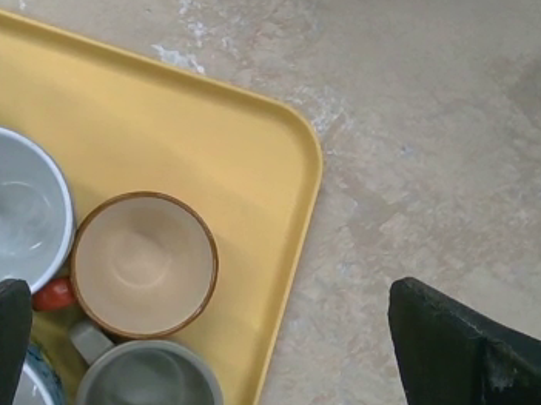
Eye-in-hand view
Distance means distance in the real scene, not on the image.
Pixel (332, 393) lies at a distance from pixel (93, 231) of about 0.17 m.
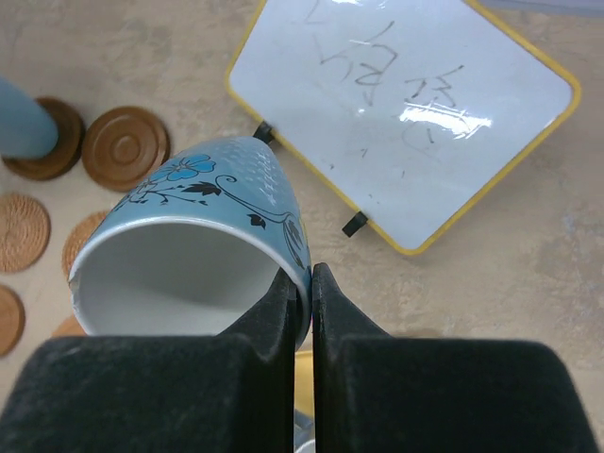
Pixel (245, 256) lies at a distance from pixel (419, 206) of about 0.24 m.
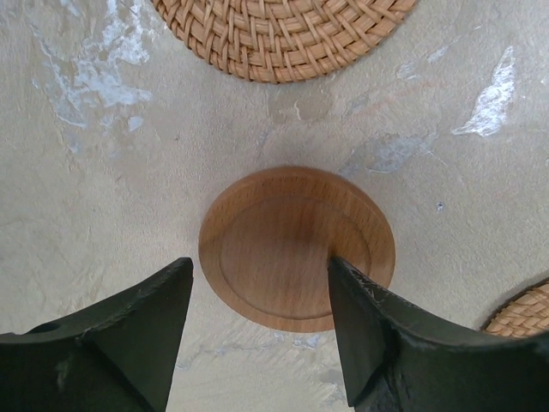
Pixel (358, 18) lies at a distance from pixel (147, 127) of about 0.09 m.
